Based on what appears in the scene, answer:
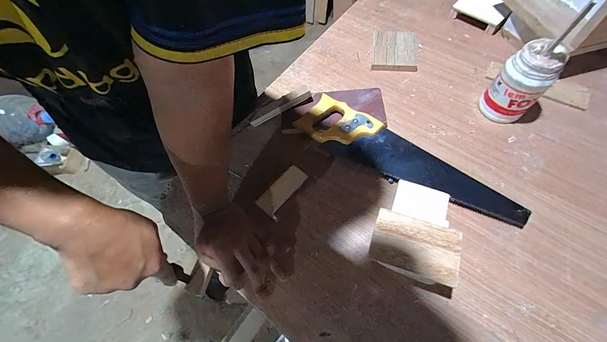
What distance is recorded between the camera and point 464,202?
445mm

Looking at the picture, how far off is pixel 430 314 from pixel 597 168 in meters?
0.405

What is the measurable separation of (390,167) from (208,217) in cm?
31.8

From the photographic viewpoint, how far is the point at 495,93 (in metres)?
0.476

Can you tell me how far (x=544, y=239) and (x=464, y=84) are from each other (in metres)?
0.318

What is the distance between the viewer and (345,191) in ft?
1.578

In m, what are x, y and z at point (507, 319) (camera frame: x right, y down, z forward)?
(0.292, 0.213, 0.380)

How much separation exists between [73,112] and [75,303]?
1.192 m

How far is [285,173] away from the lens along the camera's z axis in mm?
477

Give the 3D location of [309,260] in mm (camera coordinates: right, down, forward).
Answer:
(10, 145, 433)

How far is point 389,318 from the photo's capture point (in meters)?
0.387

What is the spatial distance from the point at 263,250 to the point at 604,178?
0.603 m

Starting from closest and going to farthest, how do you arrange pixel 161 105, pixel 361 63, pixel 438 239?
pixel 161 105 < pixel 438 239 < pixel 361 63

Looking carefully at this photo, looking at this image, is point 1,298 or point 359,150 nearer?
point 359,150

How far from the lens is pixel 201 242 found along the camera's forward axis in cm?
40.0

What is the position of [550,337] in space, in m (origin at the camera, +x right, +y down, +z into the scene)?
(0.342, 0.230, 0.368)

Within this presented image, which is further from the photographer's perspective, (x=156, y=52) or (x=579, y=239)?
(x=579, y=239)

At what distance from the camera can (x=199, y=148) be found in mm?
308

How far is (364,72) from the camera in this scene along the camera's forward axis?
59.4cm

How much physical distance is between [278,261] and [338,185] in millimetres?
169

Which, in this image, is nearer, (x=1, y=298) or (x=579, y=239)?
(x=579, y=239)

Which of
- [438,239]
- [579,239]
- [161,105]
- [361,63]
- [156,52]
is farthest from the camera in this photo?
[361,63]

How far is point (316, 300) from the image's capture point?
0.408m
